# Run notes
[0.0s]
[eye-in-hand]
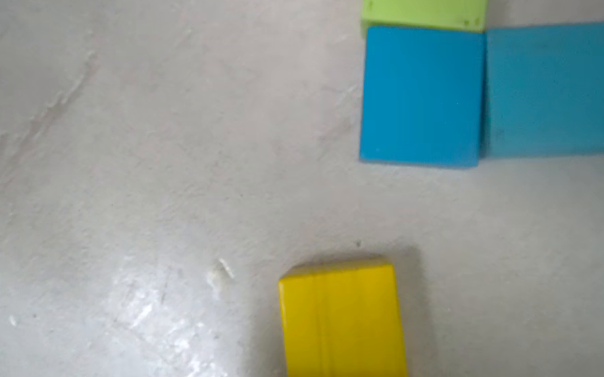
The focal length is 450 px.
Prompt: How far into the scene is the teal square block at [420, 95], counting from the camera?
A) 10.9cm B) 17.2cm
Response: A) 10.9cm

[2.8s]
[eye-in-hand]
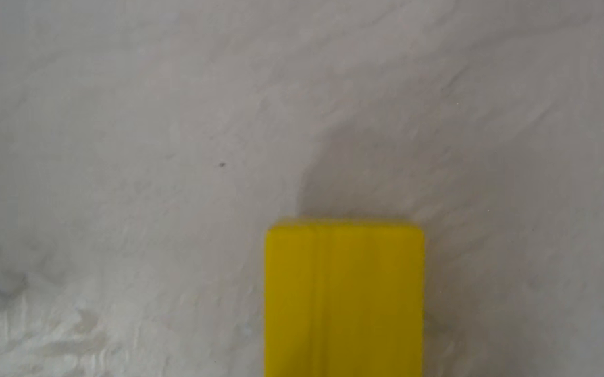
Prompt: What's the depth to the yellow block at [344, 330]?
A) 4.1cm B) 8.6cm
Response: B) 8.6cm

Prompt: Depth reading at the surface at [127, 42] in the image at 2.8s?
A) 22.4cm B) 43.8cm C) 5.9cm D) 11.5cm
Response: D) 11.5cm

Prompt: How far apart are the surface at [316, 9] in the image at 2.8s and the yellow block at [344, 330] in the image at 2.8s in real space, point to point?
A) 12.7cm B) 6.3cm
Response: B) 6.3cm

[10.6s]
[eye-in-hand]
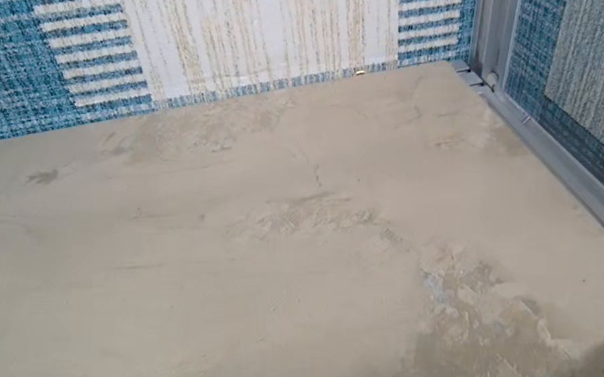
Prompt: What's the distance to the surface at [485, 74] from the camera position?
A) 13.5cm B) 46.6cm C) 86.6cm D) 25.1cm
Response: B) 46.6cm

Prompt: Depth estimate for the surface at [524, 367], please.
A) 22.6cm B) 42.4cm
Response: A) 22.6cm

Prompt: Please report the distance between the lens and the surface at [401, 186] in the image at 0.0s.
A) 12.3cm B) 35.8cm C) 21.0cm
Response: A) 12.3cm

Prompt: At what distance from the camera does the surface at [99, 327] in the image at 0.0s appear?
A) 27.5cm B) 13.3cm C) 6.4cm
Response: B) 13.3cm

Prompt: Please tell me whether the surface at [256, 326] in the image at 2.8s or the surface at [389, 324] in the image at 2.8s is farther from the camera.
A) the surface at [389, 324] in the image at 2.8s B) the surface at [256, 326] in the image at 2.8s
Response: B) the surface at [256, 326] in the image at 2.8s

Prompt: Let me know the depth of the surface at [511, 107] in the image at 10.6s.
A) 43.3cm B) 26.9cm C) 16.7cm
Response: A) 43.3cm

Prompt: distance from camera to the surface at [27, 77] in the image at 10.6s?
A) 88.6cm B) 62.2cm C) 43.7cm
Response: C) 43.7cm

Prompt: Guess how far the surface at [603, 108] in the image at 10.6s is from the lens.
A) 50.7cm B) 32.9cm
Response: B) 32.9cm

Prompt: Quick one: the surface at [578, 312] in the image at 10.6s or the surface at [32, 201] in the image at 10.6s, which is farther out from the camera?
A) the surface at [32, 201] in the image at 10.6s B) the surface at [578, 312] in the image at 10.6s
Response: A) the surface at [32, 201] in the image at 10.6s

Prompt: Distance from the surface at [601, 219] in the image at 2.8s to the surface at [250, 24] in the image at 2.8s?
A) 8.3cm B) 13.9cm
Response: A) 8.3cm

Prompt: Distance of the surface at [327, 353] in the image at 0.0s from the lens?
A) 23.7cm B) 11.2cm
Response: B) 11.2cm

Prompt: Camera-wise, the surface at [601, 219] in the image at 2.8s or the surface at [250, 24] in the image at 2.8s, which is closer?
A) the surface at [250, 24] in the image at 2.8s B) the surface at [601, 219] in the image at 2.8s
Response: B) the surface at [601, 219] in the image at 2.8s

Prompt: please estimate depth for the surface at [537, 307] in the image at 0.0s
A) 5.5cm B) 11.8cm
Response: B) 11.8cm

